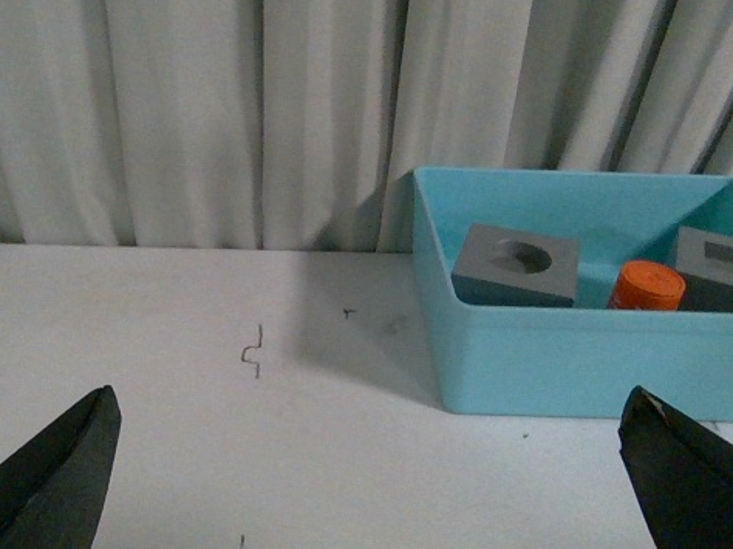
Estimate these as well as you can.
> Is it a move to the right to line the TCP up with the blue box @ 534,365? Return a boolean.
true
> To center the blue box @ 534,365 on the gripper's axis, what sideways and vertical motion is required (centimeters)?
To center the blue box @ 534,365 on the tool axis, the gripper moves 15.2 cm to the right and 20.3 cm down.
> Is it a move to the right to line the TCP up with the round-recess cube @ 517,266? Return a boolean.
true
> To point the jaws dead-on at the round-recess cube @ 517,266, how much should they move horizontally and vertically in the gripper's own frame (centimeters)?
Move the gripper 16.4 cm to the right and 17.8 cm down.
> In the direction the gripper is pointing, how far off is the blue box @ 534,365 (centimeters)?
25.4 cm in the pointing direction.
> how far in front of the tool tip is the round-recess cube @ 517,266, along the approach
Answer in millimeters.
It's 347 mm.
